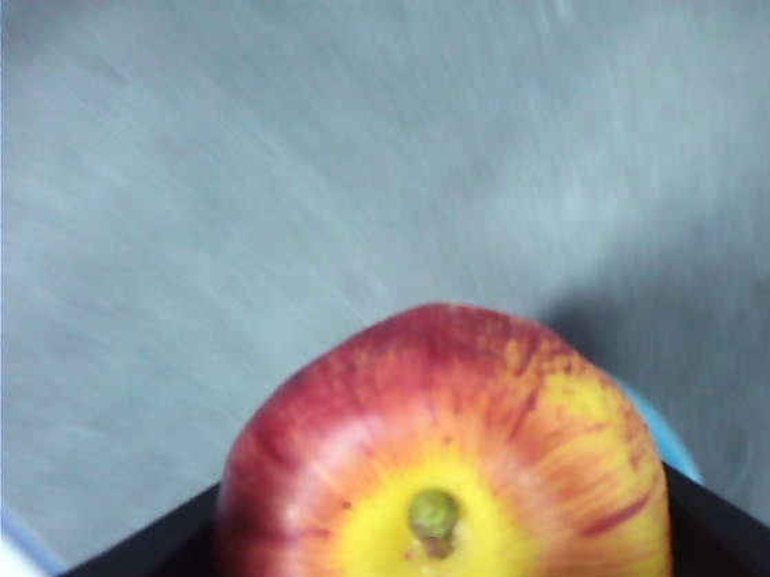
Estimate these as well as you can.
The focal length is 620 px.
Input: I want to know the distance between the gripper fingertips and the apple.
Output: 4 cm
